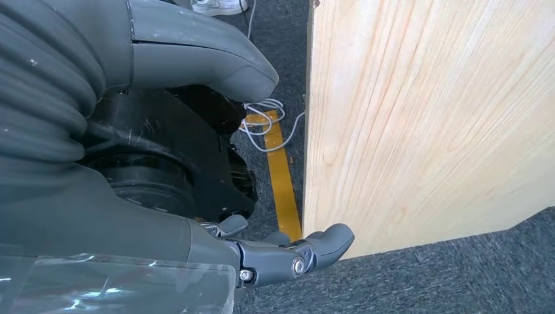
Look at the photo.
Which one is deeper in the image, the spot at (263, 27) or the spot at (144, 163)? The spot at (263, 27)
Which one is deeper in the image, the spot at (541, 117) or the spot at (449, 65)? The spot at (541, 117)
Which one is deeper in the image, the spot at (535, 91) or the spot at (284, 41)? The spot at (284, 41)
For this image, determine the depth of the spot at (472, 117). 317mm
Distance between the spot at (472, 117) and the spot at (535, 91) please 60mm
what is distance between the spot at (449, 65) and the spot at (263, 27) 1295mm
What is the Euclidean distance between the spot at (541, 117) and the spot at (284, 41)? 1148mm
